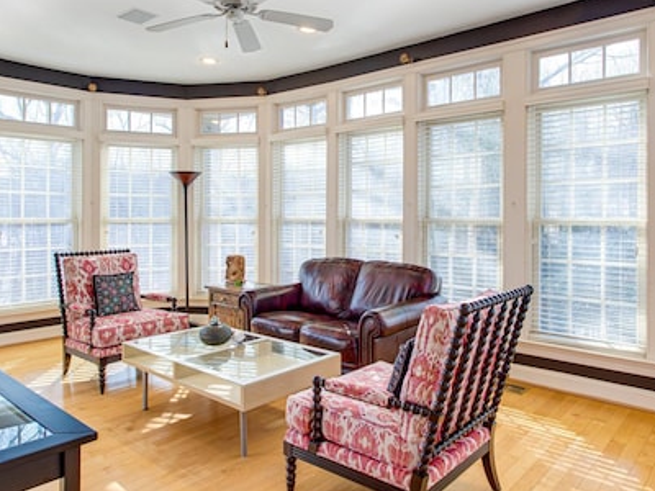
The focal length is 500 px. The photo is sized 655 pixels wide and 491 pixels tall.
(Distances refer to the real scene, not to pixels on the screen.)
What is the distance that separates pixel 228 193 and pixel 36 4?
9.18ft

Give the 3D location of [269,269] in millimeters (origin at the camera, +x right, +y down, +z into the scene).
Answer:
(-652, 259, 5892)

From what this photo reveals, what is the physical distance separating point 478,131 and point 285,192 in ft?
7.95

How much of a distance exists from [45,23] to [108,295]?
2.32 meters

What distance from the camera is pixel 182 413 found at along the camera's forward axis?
360cm

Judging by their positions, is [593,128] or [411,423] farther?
[593,128]

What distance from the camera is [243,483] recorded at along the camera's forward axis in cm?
267

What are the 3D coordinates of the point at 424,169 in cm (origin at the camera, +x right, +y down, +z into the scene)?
(92, -72, 456)

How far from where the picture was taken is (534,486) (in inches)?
99.0

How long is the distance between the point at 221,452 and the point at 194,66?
4001mm

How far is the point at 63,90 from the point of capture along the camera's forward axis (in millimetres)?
5626

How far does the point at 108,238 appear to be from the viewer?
19.7 feet

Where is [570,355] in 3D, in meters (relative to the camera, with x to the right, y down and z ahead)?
(1.84, 0.83, 3.70)

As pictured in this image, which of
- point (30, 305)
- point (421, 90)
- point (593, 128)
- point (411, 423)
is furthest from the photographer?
point (30, 305)

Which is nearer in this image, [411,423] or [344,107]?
[411,423]

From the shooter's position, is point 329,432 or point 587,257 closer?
point 329,432

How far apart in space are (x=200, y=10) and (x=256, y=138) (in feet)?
7.02

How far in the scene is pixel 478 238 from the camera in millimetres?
4219

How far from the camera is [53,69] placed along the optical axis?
557cm

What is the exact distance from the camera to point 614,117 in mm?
3427

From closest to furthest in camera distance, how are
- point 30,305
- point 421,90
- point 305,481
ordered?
point 305,481 → point 421,90 → point 30,305

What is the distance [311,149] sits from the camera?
549cm

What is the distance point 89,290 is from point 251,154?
2411 millimetres
